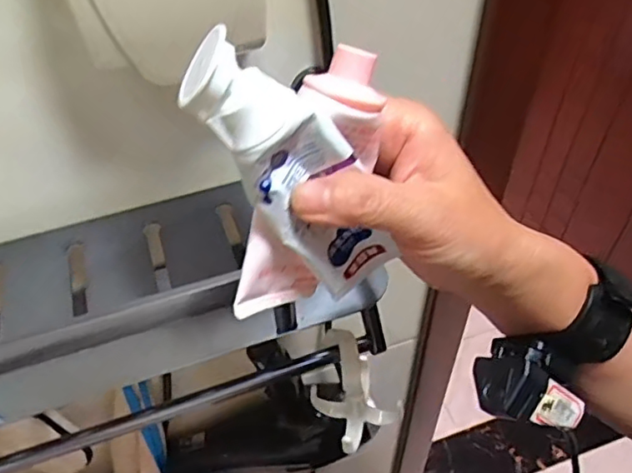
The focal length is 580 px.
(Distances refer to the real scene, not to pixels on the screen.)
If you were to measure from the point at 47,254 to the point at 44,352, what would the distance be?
120 mm

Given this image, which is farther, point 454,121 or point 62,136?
point 454,121

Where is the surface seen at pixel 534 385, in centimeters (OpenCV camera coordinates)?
(11.5, 7.9, 30.7)

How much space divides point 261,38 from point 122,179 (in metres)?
0.140

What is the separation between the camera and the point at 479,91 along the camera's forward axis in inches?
21.99

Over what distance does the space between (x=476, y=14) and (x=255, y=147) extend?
27.8 cm

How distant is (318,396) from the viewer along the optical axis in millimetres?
517

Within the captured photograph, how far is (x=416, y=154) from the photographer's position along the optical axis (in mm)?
255

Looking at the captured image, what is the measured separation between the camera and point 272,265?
0.259 meters

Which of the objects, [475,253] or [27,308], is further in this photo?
[27,308]

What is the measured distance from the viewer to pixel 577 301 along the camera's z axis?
297mm

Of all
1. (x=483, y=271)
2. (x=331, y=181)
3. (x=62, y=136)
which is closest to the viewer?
(x=331, y=181)

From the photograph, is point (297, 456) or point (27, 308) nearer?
point (27, 308)

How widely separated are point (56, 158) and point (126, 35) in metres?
0.122

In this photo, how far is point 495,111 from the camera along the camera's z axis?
57.6 cm

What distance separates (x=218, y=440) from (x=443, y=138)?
495 mm

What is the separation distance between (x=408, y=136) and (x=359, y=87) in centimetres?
3.7

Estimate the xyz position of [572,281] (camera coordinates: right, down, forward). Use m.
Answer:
(0.131, 0.023, 0.297)

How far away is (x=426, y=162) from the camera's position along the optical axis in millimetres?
255

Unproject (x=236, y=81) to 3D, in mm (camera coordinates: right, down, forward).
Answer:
(-27, -53, 198)

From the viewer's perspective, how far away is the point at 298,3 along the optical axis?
35.2 cm

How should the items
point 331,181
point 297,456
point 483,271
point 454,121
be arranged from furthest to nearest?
point 297,456
point 454,121
point 483,271
point 331,181

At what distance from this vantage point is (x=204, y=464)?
0.656 metres
